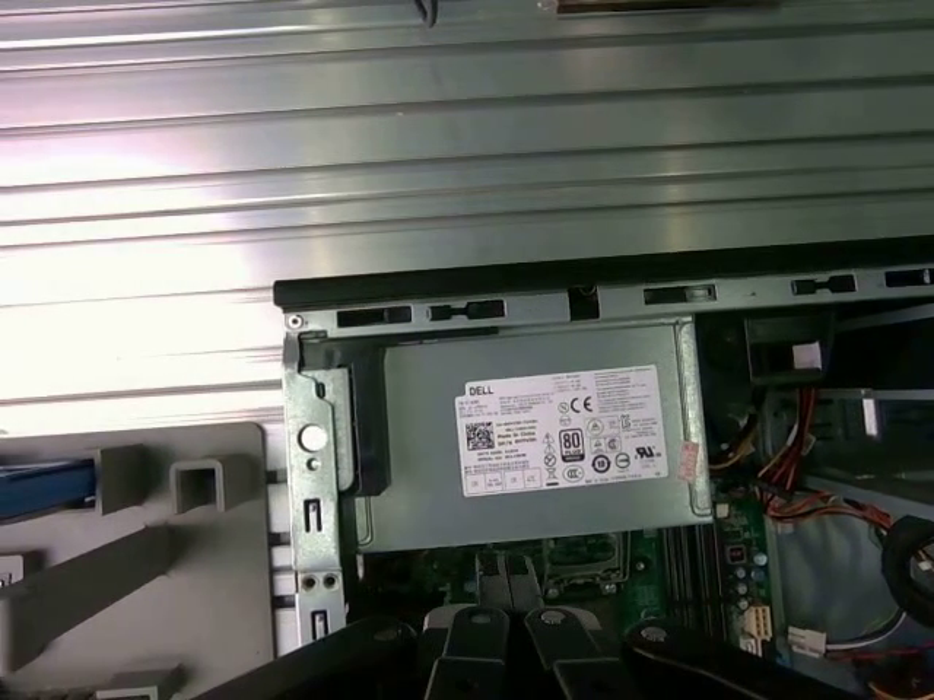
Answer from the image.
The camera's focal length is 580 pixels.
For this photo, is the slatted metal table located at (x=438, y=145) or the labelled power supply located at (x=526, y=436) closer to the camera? Comparing how far the slatted metal table located at (x=438, y=145) and the labelled power supply located at (x=526, y=436) are from the camera, the nearer is the labelled power supply.
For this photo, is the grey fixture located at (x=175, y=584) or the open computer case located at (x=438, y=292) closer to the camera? Comparing how far the grey fixture located at (x=175, y=584) and the open computer case located at (x=438, y=292) are from the camera, the nearer is the open computer case.
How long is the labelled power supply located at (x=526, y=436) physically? At full length, the labelled power supply located at (x=526, y=436) measures close to 13.4 cm.
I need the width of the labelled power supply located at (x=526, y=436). The estimated width of the labelled power supply located at (x=526, y=436) is 8.9 cm.
